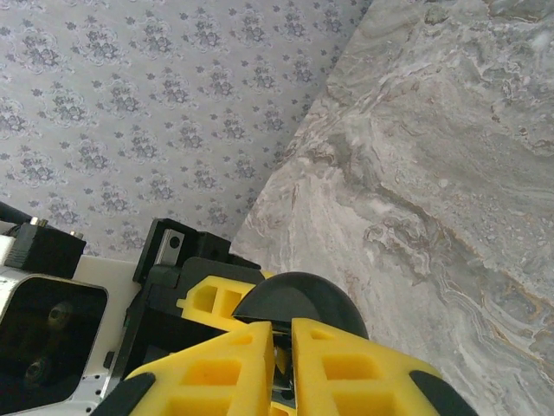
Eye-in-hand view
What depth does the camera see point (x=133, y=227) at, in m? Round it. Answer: Around 0.66 m.
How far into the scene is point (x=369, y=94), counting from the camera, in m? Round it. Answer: Roughly 0.54 m.
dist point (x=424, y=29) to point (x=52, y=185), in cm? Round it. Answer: They're about 65 cm apart.
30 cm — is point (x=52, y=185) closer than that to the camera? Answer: Nope.
